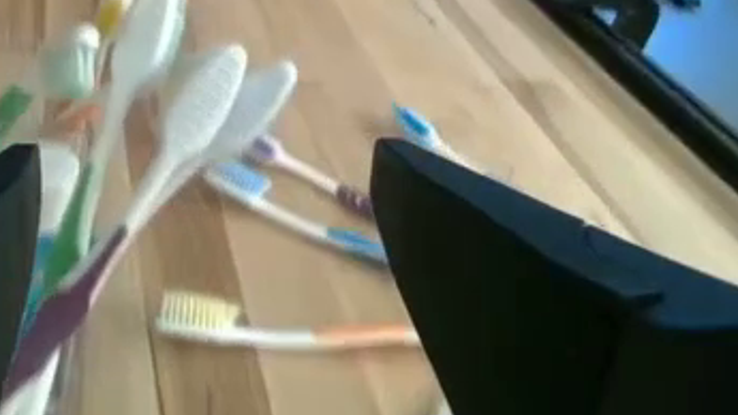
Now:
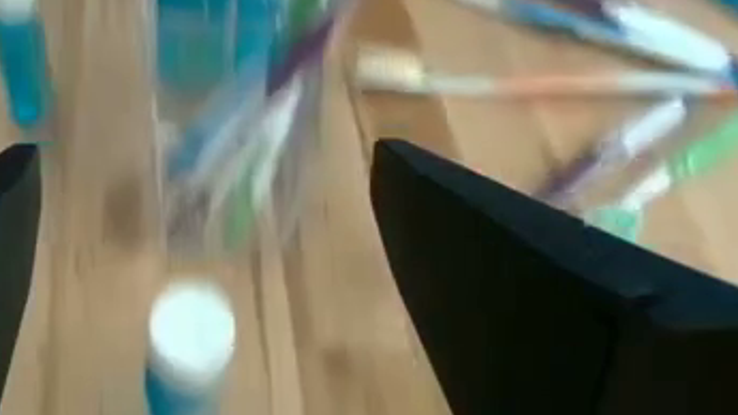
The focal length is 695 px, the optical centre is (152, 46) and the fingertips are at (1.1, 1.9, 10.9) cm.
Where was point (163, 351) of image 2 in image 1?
out of view
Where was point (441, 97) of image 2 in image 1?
[257, 350]
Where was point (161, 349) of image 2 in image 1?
out of view
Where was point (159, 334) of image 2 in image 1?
out of view
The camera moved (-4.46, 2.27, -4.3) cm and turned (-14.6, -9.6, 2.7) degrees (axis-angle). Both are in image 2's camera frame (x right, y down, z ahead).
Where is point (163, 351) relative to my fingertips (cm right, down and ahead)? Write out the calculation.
Same point in image 1: out of view, so can't triangulate
Depth ≈ 17.1 cm
Right of the camera = (x − centre x) × depth / focal length = (163 − 152) × 17.1 / 695 = 0.3 cm
Down from the camera = (y − centre y) × depth / focal length = (351 − 46) × 17.1 / 695 = 7.5 cm
From the fingertips = (right, down, depth) − fingertips = (0.3, 7.5, 17.1) − (1.1, 1.9, 10.9) = (-0.8, 5.6, 6.2) cm
Would the fingertips close on that exact spot? no
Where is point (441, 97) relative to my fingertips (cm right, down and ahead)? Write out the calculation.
Same point in image 1: (257, 350)
Lens distortion: small
Without the rotation = (257, 350) rotated by (14.6, 9.6, -2.7) degrees = (378, 156)
Shift in x = 378 − 441 = -63 px
Pixels from centre = 378 − 152 = 226 px
Depth = (focal length × move right − pixels from centre × move ahead) / shift = (695 × (-4.46) − 226 × (-4.3)) / (-63) = (-3099.7 − (-971.8)) / (-63) = -2127.9 / (-63) = 33.8 cm
Right of the camera = (x − centre x) × depth / focal length = (441 − 152) × 33.8 / 695 = 14.1 cm
Down from the camera = (y − centre y) × depth / focal length = (97 − 46) × 33.8 / 695 = 2.5 cm
From the fingertips = (right, down, depth) − fingertips = (14.1, 2.5, 33.8) − (1.1, 1.9, 10.9) = (13.0, 0.6, 22.9) cm
Would the fingertips close on that exact spot? no
